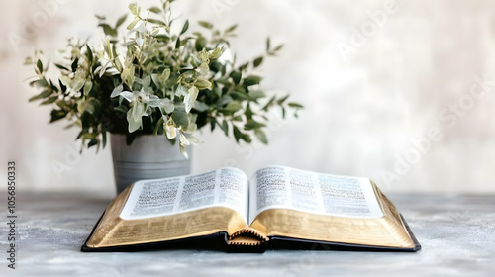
How far does the flower pot at (146, 159) lie from the point of view of this shot, in m? Leave out the unit.
Answer: 1.187
The open book at (251, 214) from the flower pot at (146, 159), distance, in m? Leave out the unit.
Answer: 0.198
Can you tell how far the book page at (312, 193) is from the camera, in m? Leave out the unit.
Answer: 1.085
What distance is the open book at (251, 214) from the camera at, in m? Leave out the unit.
Answer: 1.039
Guess how far the point at (219, 183) is from the lens. I need it in m. Leave out the unit.
Answer: 1.101
